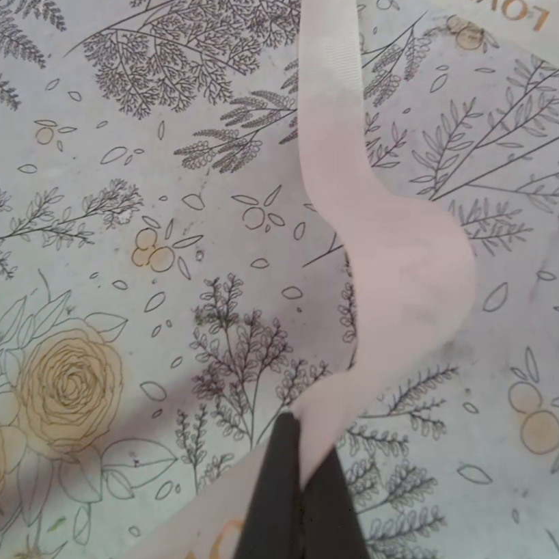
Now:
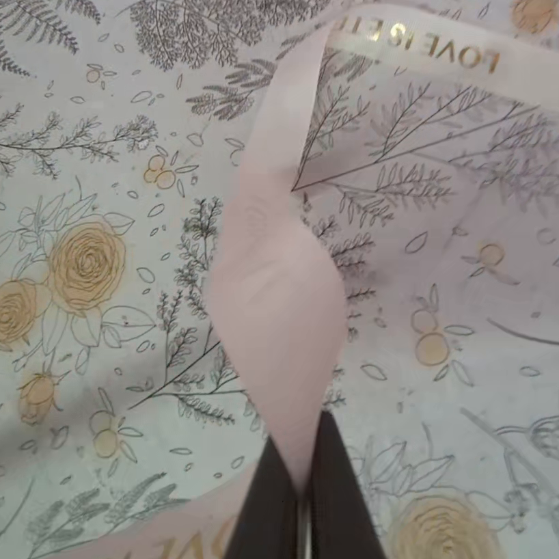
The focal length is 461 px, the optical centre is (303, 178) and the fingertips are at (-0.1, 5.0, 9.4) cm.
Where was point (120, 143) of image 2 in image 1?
[94, 218]
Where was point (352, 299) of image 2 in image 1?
[430, 382]
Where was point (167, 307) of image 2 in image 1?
[189, 431]
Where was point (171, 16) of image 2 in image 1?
[138, 48]
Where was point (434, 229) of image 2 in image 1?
[514, 278]
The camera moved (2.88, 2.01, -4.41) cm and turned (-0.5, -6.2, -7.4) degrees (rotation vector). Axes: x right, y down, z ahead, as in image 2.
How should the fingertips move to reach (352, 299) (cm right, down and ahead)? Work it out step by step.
Same point in image 1: (430, 382)
Lens distortion: small
Without the rotation = (430, 382) rotated by (0.5, 6.2, 7.4) degrees = (456, 402)
Parallax in x = 456 - 352 = 104 px
Pixels from centre = 456 - 303 = 153 px
Depth = (focal length * move right - pixels from centre * move ahead) / parallax = (461 * 2.88 - 153 * (-4.41)) / 104 = (1327.68 - (-674.73)) / 104 = 2002.41 / 104 = 19.3 cm
Right of the camera ~ 2.1 cm
Down from the camera ~ 4.7 cm
Offset = (right, down, depth) - fingertips = (2.1, 4.7, 19.3) - (-0.1, 5.0, 9.4) = (2.2, -0.3, 9.9) cm
Would closing now pinch that exact spot? no
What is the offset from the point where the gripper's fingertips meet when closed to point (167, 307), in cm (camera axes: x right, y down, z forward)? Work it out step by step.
Same point in image 1: (189, 431)
Lens distortion: small
Without the rotation = (189, 431) rotated by (0.5, 6.2, 7.4) degrees = (211, 407)
Parallax in y = 407 - 307 = 100 px
Pixels from centre = 407 - 178 = 229 px
Depth = (focal length * move down - pixels from centre * move ahead) / parallax = (461 * 2.01 - 229 * (-4.41)) / 100 = (926.61 - (-1009.89)) / 100 = 1936.5 / 100 = 19.4 cm
Right of the camera ~ -5.7 cm
Down from the camera ~ 5.1 cm
Offset = (right, down, depth) - fingertips = (-5.7, 5.1, 19.4) - (-0.1, 5.0, 9.4) = (-5.6, 0.1, 10.0) cm
Would closing now pinch that exact spot? no
